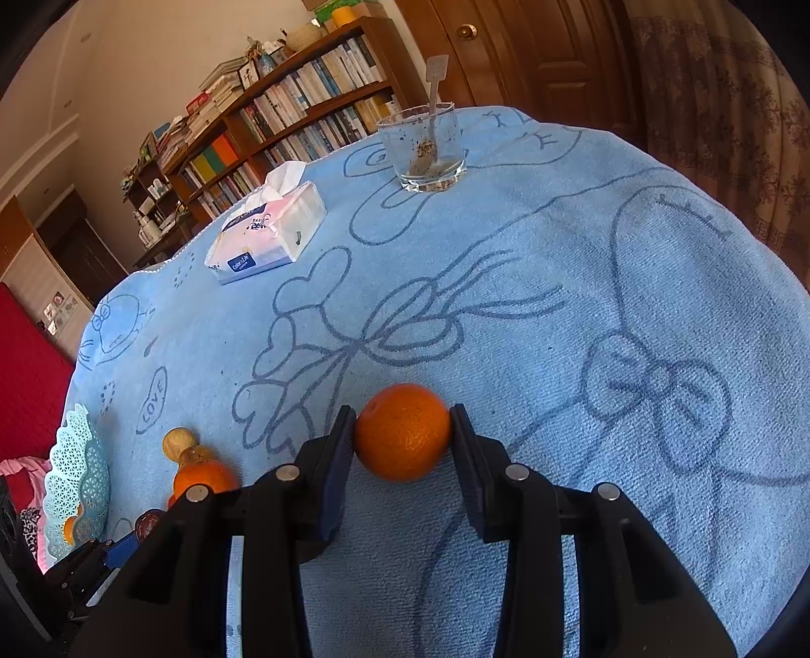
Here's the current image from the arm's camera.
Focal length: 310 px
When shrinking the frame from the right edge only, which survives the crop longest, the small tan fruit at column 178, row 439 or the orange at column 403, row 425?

The small tan fruit

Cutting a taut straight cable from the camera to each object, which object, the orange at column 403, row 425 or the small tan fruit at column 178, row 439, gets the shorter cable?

The orange

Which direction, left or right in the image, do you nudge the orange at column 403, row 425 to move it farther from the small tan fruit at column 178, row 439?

Right

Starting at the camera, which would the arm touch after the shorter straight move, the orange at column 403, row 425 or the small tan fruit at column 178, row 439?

The orange

